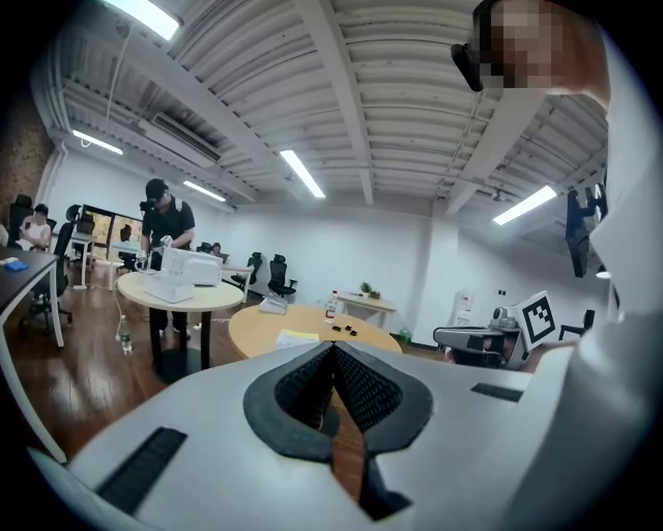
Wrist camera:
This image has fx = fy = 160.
Q: Of the two, the book at x=296, y=339 and the spot at pixel x=428, y=190, which one is farther back? Reply in plain English.
A: That's the spot at pixel x=428, y=190.
Q: quick q: the spot at pixel x=359, y=361 under 20 cm from the cam? Reply YES or NO.
A: YES
Q: What's the distance between the spot at pixel x=349, y=123 and the book at x=296, y=339? Reply in plain English.
A: Just about 205 cm.
Q: What's the depth of the spot at pixel x=205, y=182 in this frame? Reply in plain English.
A: Somewhere near 359 cm.
